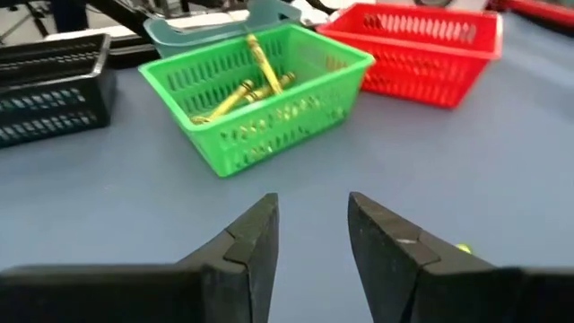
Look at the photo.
Whether the red basket near 455,39 is to the gripper's right.
yes

How far must I translate sideways so my jaws align with the green basket near 194,77? Roughly is fine. Tell me briefly.
Estimate: 92 millimetres left.

How far does the hand have to reach forward to get level with the red basket near 455,39? Roughly is fine. Tell me briefly.
240 millimetres along the approach axis.

If I want the fingers aimed exactly at the yellow crayon near 257,53, how do I shift them without going forward? Roughly is fine. Answer in a sentence.
Move 37 millimetres left and 53 millimetres up.

Determine if the end effector, advanced 74 millimetres along its pointing direction, would still be short of the green basket near 194,77.
yes

In this picture, how far from the camera is the yellow crayon near 257,53? Roughly is fine. Tell me briefly.
Around 263 millimetres.

up/down in my cam frame to face the red basket near 455,39
Answer in a sentence.
Shift up, then it points at the red basket near 455,39.

